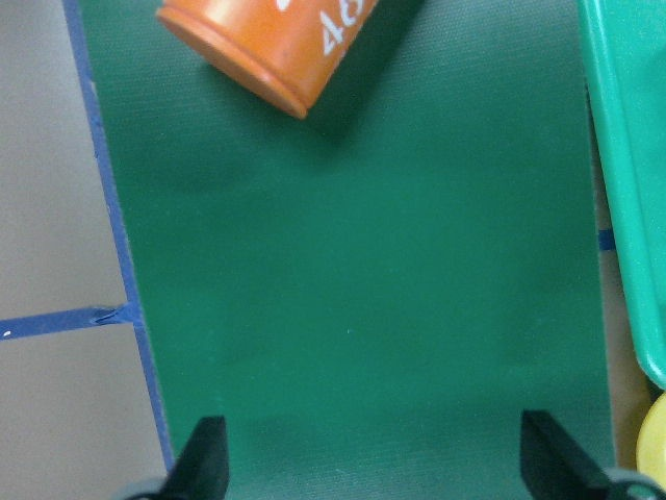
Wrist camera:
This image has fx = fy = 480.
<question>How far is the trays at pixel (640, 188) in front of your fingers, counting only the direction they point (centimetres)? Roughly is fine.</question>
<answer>6</answer>
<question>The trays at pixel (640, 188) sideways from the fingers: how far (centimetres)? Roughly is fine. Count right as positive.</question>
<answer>12</answer>
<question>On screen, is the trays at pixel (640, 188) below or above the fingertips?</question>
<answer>above</answer>
